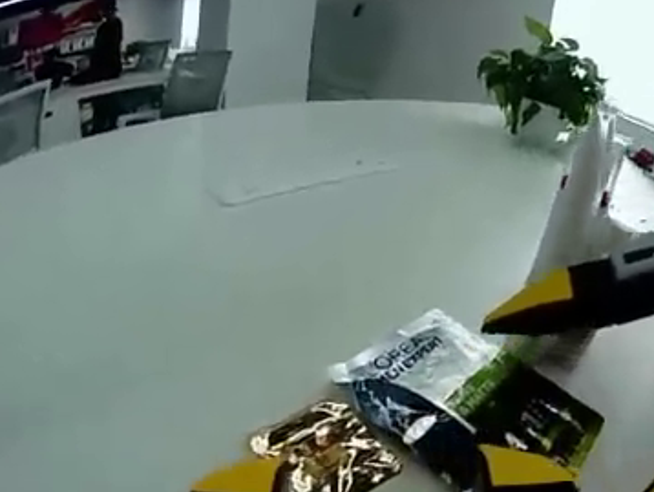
### How far is the surface at <503, 32> from where the picture was taken (meters)? Roughly is fine. Digits only.
2.11

### Say the depth of the potted plant at <543, 75>. Give it in meters. Roughly is fine. Digits only.
0.80

### Where along the depth axis is the white table at <156, 258>, counting from the camera (meters)? Roughly is fine. Digits only.
0.34

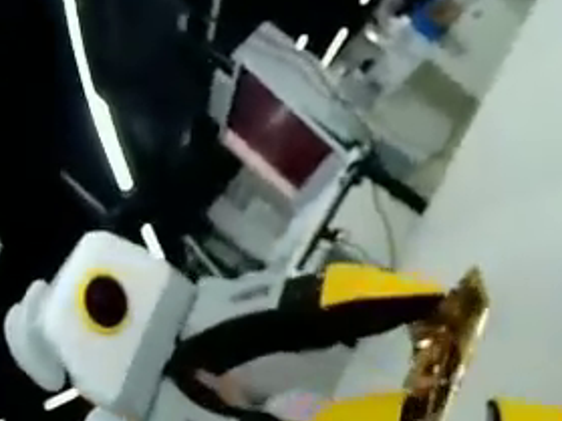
### How far is the surface at <160, 383> from where the picture was taken (meters)? Roughly is fine. Digits only.
0.19

### Say the depth of the surface at <430, 295>. Give it in meters. Roughly is fine. Digits only.
0.14

### Where along the depth axis is the surface at <432, 391>, counting from the camera (meters)? Roughly is fine. Digits only.
0.11

